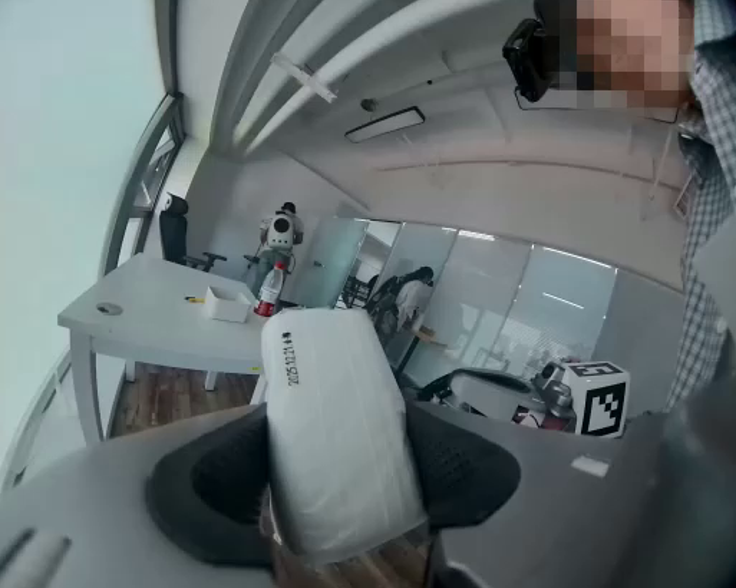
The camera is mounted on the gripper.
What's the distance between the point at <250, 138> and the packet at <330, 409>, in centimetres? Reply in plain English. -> Straight-line distance, the point at <250, 138> to the packet at <330, 409>: 297 centimetres.
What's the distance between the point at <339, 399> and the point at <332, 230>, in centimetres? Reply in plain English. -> Straight-line distance, the point at <339, 399> to the point at <332, 230>: 427 centimetres.
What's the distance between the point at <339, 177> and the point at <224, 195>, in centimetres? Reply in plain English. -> Straight-line distance, the point at <339, 177> to the point at <224, 195>: 212 centimetres.
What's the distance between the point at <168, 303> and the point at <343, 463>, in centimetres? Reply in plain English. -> Straight-line distance, the point at <168, 303> to the point at <343, 463>: 71 centimetres.
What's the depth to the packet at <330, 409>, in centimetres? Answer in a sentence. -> Seen from the camera, the packet at <330, 409> lies at a depth of 8 centimetres.
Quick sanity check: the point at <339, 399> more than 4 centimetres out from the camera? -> Yes.
